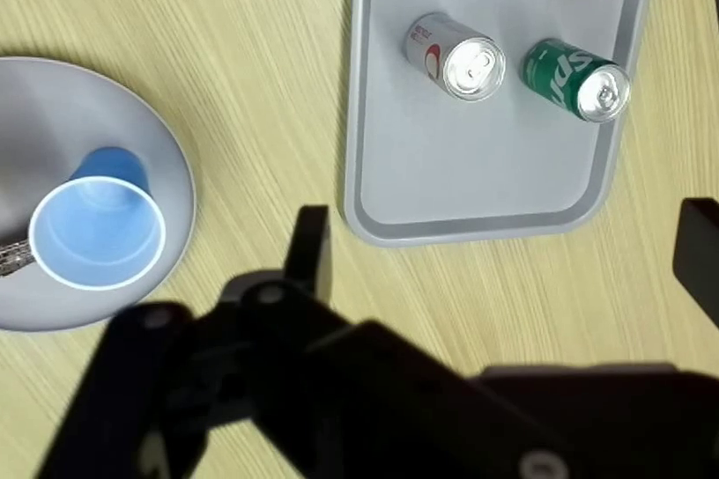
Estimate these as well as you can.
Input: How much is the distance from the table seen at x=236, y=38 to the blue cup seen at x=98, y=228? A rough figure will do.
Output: About 8 in.
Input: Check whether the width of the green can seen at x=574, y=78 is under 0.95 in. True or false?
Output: False.
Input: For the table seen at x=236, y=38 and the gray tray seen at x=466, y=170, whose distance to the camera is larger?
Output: The gray tray.
